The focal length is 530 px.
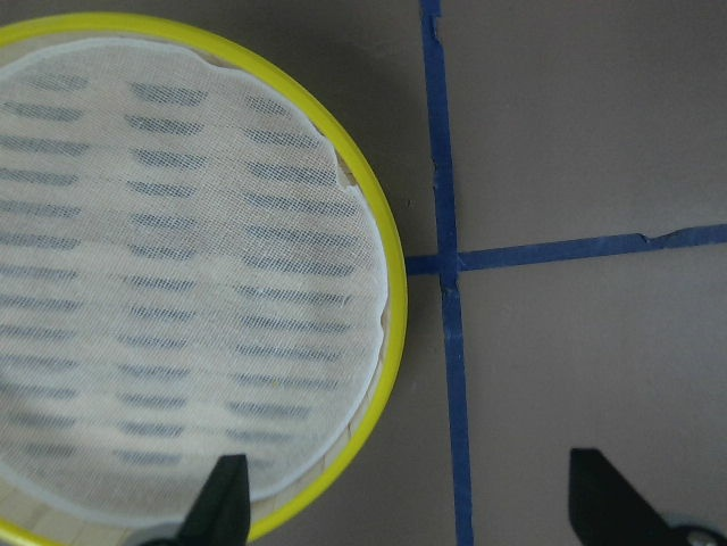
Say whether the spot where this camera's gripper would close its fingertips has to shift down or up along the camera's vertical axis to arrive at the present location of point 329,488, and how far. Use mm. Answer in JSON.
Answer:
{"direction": "down", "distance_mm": 61}

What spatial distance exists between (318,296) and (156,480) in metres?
0.120

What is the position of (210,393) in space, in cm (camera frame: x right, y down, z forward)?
(-7.3, 5.7, 25.0)

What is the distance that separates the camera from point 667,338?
289 millimetres

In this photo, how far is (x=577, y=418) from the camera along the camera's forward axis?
29.4 cm

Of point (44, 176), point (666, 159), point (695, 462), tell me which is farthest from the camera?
point (695, 462)

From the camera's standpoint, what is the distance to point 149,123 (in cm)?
22.6

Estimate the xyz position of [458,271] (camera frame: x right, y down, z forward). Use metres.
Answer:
(0.048, -0.001, 0.275)

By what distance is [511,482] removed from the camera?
0.979 feet

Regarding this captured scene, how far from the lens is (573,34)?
25.7cm

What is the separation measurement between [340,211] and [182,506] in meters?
0.160

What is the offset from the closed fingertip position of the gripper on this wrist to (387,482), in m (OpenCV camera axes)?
(0.000, 0.059, 0.133)

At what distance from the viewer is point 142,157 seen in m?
0.229

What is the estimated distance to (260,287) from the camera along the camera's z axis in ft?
0.795

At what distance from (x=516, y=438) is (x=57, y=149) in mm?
268

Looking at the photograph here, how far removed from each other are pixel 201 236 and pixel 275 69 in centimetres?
8.3

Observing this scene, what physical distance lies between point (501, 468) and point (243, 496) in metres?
0.198

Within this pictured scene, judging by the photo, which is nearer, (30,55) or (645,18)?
(30,55)

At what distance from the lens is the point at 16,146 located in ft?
0.727

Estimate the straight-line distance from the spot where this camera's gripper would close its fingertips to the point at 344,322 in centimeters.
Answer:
9.5

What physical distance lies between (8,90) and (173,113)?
0.212 feet

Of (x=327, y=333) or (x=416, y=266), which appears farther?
(x=416, y=266)

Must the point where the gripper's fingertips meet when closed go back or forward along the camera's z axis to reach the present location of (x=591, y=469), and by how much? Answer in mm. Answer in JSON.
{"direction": "back", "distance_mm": 28}

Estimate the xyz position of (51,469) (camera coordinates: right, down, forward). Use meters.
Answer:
(-0.147, 0.092, 0.247)

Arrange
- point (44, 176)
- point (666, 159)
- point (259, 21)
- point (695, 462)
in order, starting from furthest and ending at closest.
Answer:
point (695, 462), point (666, 159), point (259, 21), point (44, 176)

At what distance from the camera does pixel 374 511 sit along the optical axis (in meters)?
0.296
